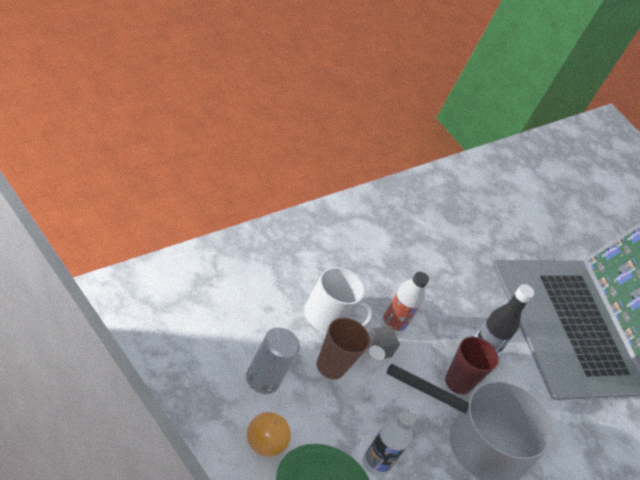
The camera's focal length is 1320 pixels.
Distance, the laptop located at [583, 319] to the bottle located at [405, 303] (metres)? -> about 0.48 m
So how far away from us is the pot located at [497, 423] in this picture (metres)? -> about 2.53 m
What depth does the camera see the can located at [272, 360] at (metres)? -> about 2.32 m
Find the distance between the laptop located at [583, 319] and the camera. Report lengths in metres. -> about 2.79 m
Point [544, 326] — depth (metres)? -> about 2.74 m
Compute the depth of the bottle located at [405, 303] in camera coordinates. Report lengths in metres. -> about 2.53 m
what is distance of point [206, 415] to the camera
Report lengths in metres. -> about 2.32 m
